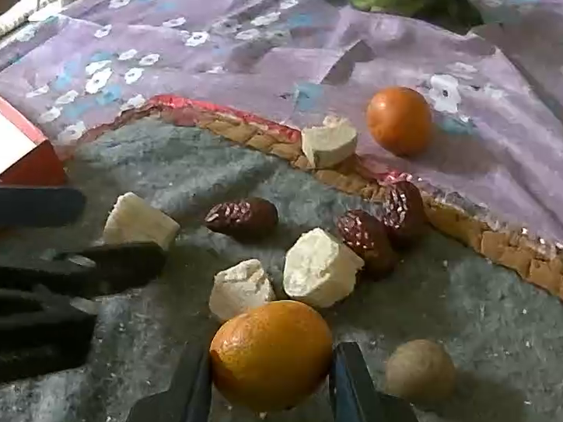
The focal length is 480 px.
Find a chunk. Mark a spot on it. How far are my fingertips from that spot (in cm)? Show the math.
Where the fingertips would meet: pixel (266, 369), depth ≈ 12.9 cm
Chunk: pixel (319, 268), depth ≈ 16.9 cm
Forward = object depth - fingertip depth = 16.9 - 12.9 = 4.0 cm
Right of the fingertips ≈ 1.9 cm
Down from the fingertips ≈ -2.6 cm
Straight-line distance = √(forward² + right² + down²) = √(4.0² + 1.9² + (-2.6)²) = 5.1 cm
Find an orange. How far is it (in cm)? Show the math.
Pixel: (267, 356)
Edge pixels: (264, 304), (280, 409)
Size in pixels = √((280 - 264)² + (409 - 304)²) = 106 px
True size ≈ 2.7 cm
Distance from the camera = focal length · true size / size in pixels = 480 · 2.7 / 106 = 12.2 cm
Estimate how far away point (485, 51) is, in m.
0.28
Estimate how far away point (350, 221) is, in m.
0.19
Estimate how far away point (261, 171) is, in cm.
23.4
